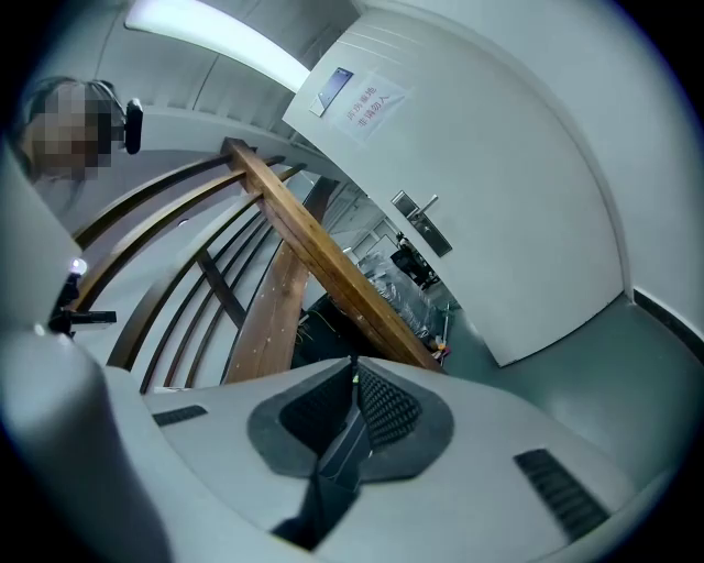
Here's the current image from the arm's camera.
Input: Of point 338,230 and the lock plate at 424,229, which lies nearer to the camera?
(A) the lock plate at 424,229
(B) point 338,230
Output: A
Input: Distance, point 483,207 to the lock plate at 424,229?
(A) 14.3cm
(B) 4.2cm
(C) 7.7cm
(D) 26.6cm
Output: D
Input: What's the z-distance of point 482,349 from the camera?
(A) 101.0cm
(B) 50.7cm
Output: A
Input: What depth does the camera see point 282,173 at?
(A) 115.6cm
(B) 66.2cm
Output: A
